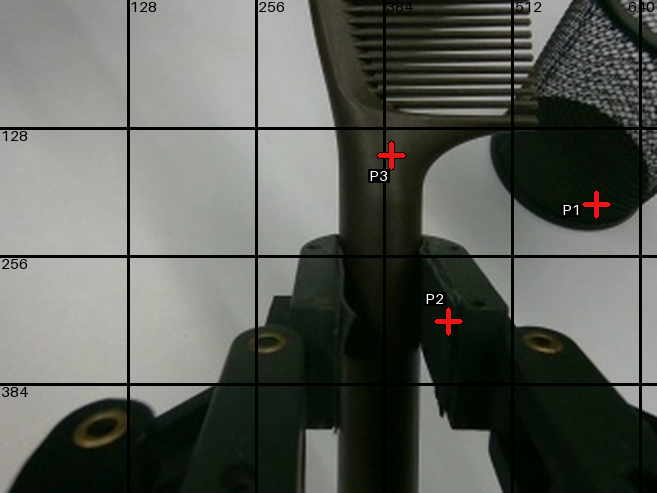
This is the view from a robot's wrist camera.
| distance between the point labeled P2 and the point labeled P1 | 16.6 cm |
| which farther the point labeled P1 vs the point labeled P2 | the point labeled P1 |
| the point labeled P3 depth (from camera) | 8.0 cm |
